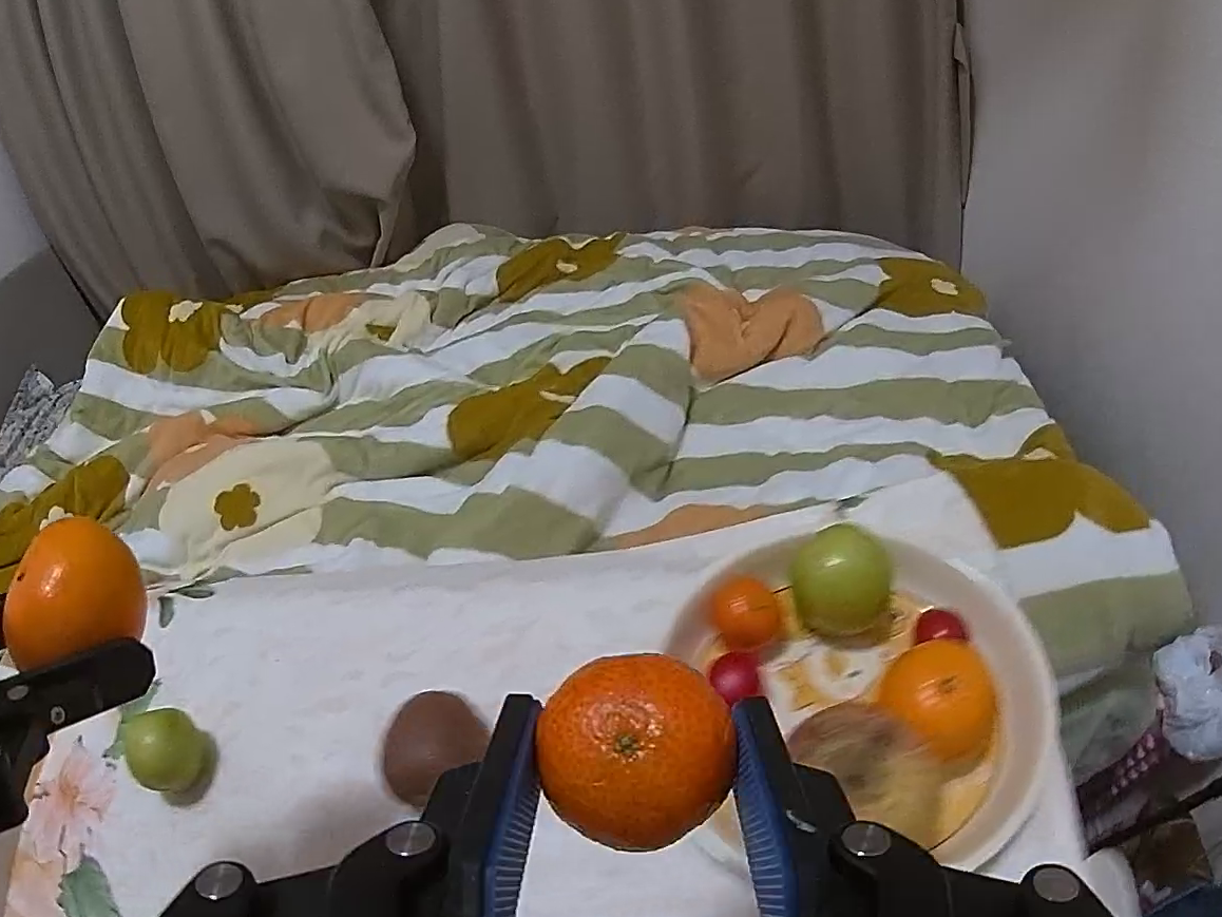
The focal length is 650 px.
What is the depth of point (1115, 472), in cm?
76.0
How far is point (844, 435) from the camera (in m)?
0.725
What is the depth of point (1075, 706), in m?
0.505
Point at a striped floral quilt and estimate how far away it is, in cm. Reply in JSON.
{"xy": [526, 404], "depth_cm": 76.4}
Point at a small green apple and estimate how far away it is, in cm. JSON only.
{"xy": [164, 747], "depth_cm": 28.1}
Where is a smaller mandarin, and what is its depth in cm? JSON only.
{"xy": [636, 749], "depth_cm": 10.0}
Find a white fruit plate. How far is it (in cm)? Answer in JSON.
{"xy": [1032, 668], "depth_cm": 27.5}
